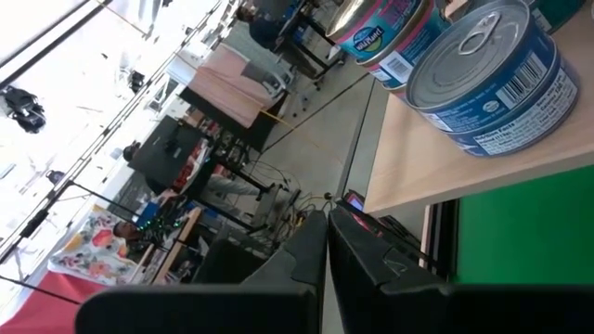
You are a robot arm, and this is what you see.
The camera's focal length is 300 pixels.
From where the picture was taken, point 116,159 is about 12.7 ft away.
Point 84,36 is farther from the camera than point 233,228 by 1.9 ft.
The real-world distance between point 116,159 and point 84,36 is approximately 4.9 ft.
The camera sees point 65,132 at a depth of 11.9 ft.
Looking through the camera, point 540,164 is about 0.6 ft away.
